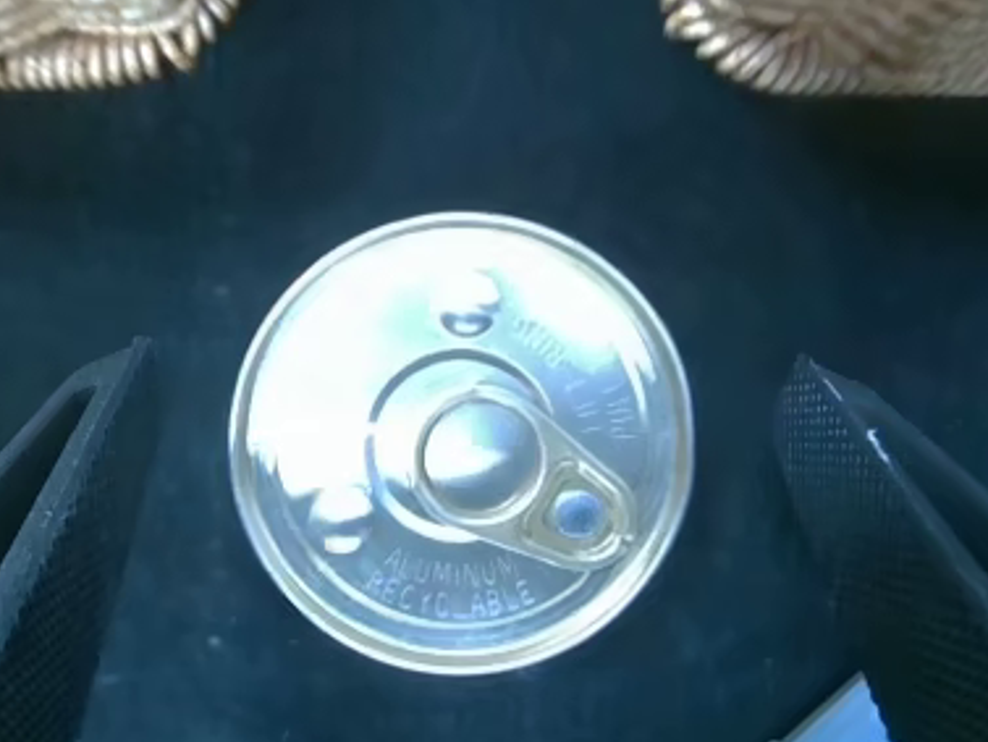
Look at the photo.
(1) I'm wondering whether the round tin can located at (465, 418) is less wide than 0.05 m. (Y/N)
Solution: N
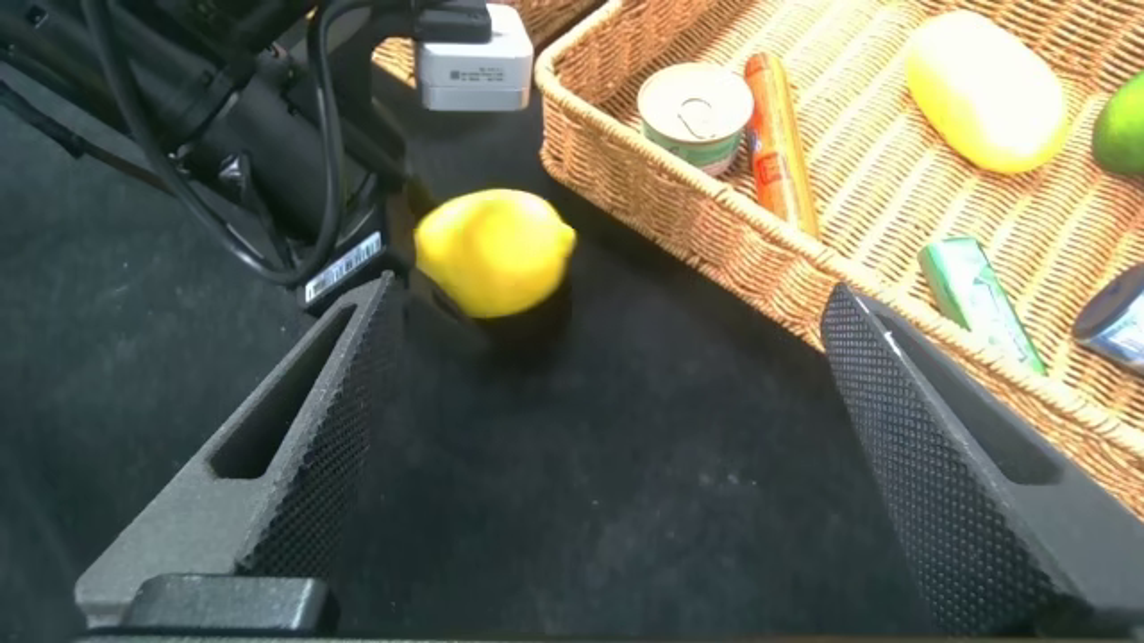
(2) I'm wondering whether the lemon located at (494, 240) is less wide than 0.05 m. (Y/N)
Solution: N
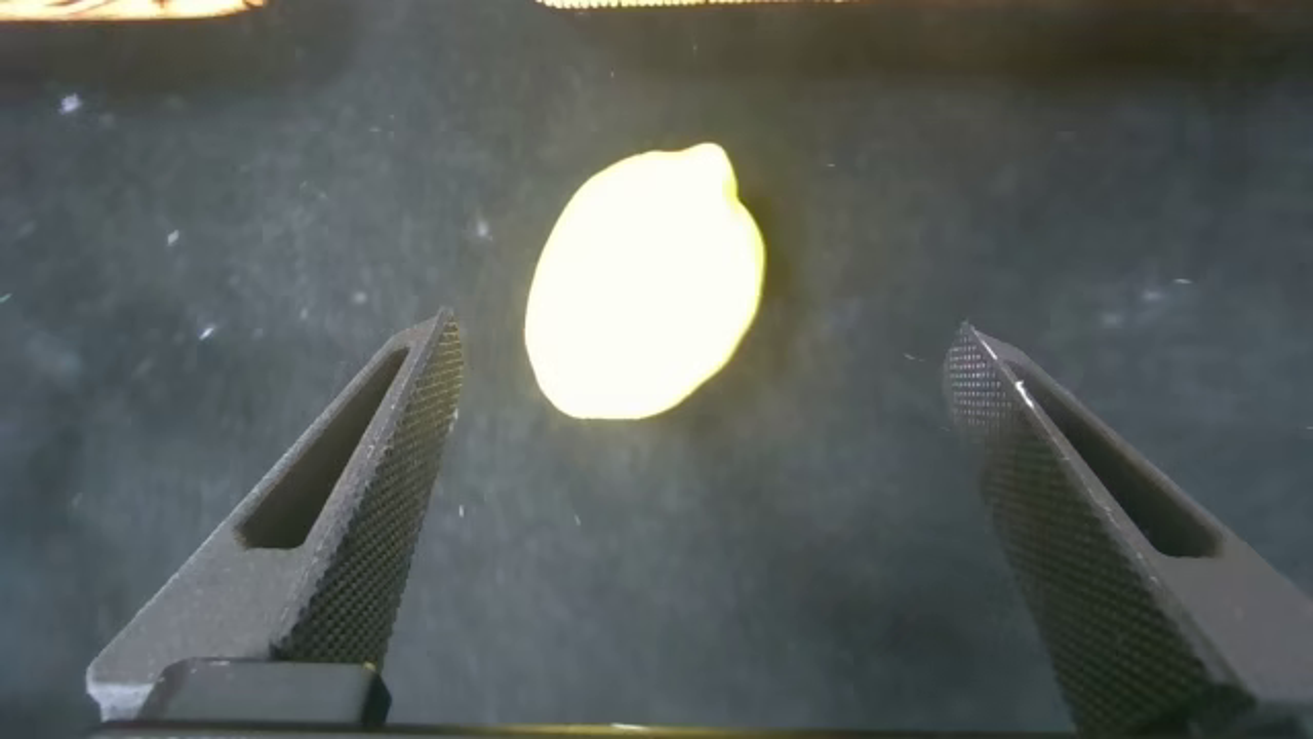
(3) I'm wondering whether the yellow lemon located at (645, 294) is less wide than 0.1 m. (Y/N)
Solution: Y
